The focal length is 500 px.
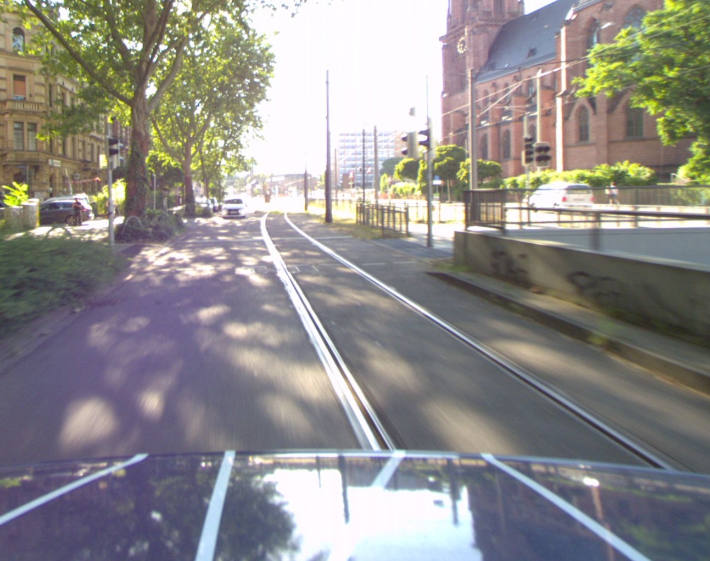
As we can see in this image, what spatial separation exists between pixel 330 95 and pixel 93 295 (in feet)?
65.8

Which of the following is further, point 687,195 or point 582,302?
point 687,195

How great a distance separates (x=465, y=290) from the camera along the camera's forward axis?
927 centimetres

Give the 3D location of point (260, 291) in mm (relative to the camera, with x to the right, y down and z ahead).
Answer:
(-1940, 241, 10035)

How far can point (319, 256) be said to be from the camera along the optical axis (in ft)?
52.5

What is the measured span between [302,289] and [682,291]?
6.48m

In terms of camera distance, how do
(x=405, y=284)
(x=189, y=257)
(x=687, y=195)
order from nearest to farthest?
(x=405, y=284) < (x=189, y=257) < (x=687, y=195)

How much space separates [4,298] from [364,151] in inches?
757

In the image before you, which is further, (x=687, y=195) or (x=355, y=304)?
(x=687, y=195)

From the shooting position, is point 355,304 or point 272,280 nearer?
point 355,304

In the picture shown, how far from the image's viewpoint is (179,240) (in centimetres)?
1782

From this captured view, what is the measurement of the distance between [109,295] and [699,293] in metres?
10.1

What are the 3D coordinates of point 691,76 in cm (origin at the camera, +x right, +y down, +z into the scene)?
(2362, -1519, 4157)

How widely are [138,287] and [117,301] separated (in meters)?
1.23

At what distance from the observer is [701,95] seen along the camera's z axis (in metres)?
44.1

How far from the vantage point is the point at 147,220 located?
17.7 m

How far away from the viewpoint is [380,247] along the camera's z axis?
16482 millimetres

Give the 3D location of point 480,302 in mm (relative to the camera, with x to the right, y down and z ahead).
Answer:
(1833, 281, 8701)

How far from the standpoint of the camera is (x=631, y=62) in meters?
44.9

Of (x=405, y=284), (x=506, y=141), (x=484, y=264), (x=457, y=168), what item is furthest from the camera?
(x=506, y=141)

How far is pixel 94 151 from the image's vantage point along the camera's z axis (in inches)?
1875

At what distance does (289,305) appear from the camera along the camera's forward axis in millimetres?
8952

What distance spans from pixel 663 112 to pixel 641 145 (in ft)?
32.2
